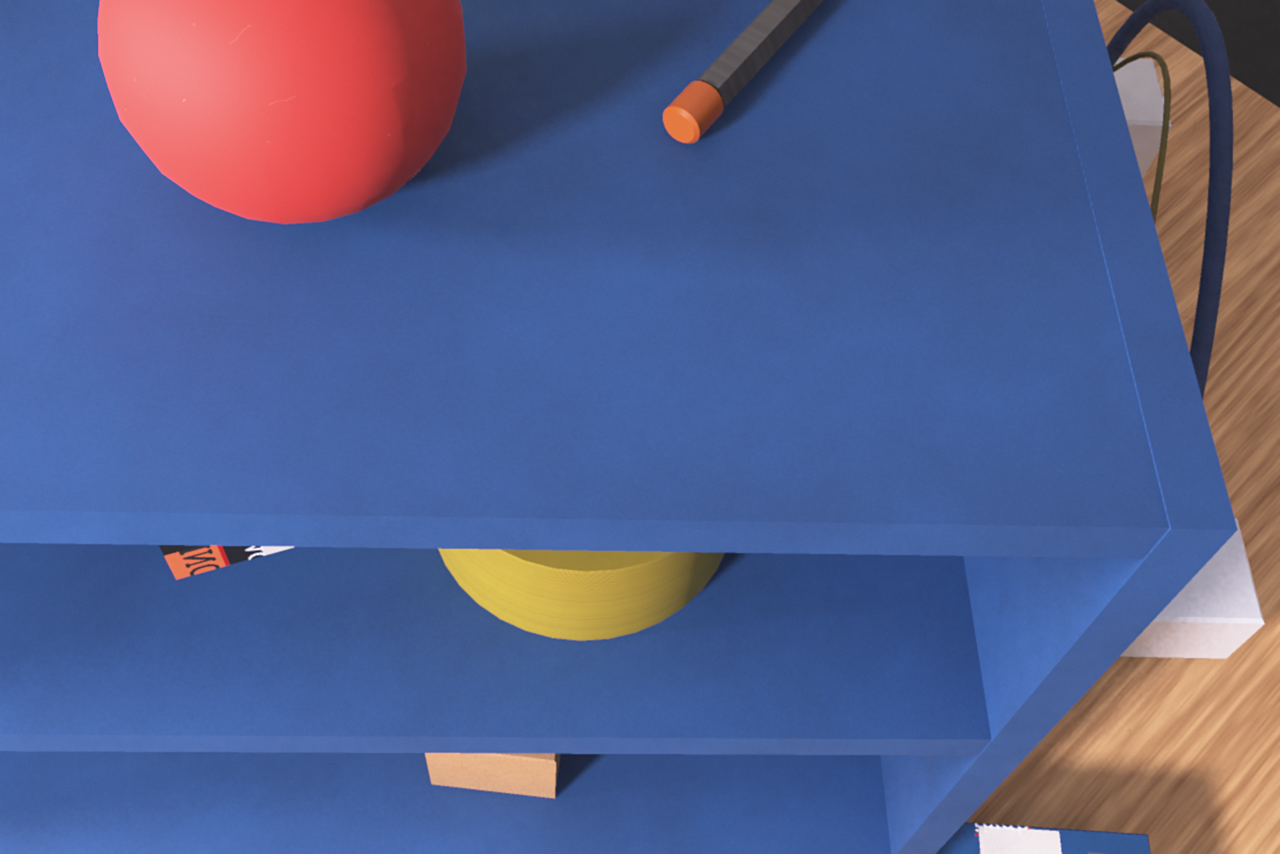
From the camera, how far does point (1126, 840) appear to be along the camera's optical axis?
642mm

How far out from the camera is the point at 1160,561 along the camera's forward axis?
307 mm

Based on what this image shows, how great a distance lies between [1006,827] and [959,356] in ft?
1.300

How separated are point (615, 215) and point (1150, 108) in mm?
587

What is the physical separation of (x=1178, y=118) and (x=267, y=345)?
81.8cm

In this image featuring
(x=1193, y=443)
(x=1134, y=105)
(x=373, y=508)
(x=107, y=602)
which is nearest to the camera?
(x=373, y=508)

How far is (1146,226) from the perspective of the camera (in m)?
0.338

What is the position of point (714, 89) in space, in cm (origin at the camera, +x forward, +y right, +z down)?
(34.0, 1.8, -8.3)

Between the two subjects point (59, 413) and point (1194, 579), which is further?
point (1194, 579)

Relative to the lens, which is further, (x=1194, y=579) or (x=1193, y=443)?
(x=1194, y=579)

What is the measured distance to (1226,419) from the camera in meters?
0.826

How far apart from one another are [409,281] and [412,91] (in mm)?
48

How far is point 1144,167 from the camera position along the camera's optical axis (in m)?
0.839

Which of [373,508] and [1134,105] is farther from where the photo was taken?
[1134,105]

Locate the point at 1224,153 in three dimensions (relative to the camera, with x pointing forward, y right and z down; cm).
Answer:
(58.0, 24.5, -11.5)

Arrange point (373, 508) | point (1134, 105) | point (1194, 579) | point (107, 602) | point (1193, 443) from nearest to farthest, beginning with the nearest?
point (373, 508) < point (1193, 443) < point (107, 602) < point (1194, 579) < point (1134, 105)

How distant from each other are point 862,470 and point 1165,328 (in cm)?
8.5

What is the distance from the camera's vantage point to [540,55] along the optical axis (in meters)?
0.356

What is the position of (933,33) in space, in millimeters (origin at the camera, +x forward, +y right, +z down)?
(370, 78, -105)

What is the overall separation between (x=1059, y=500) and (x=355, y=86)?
0.557ft

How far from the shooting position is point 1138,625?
0.338m

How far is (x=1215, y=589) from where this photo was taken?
709 millimetres

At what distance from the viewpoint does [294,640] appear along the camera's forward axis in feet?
1.353
